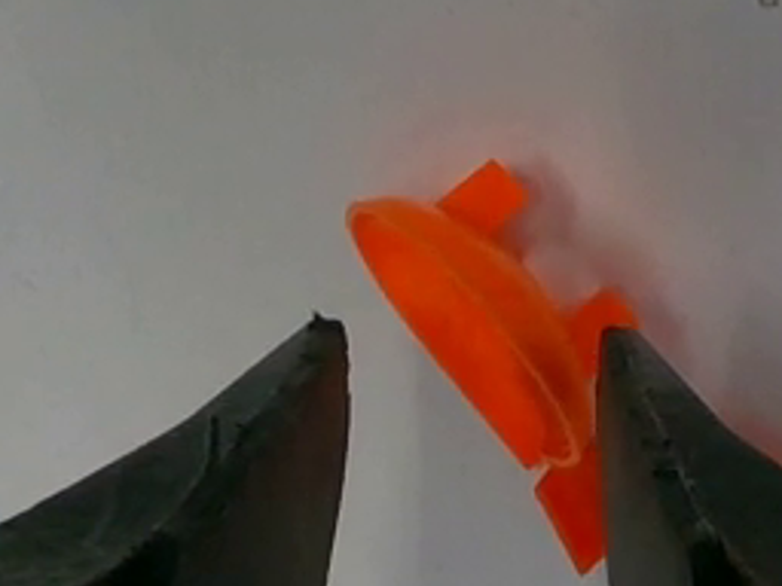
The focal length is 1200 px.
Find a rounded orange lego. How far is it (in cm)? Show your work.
Position in the image: (523, 358)
Edges: (464, 392), (609, 290)
Span in the image = √((609 - 464)² + (392 - 290)²) = 177 px
Real span ≈ 2.7 cm
Depth = focal length · real span / span in the image = 1200 · 2.7 / 177 = 18.3 cm
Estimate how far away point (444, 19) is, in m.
0.174
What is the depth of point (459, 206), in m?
0.173
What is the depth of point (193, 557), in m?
0.082
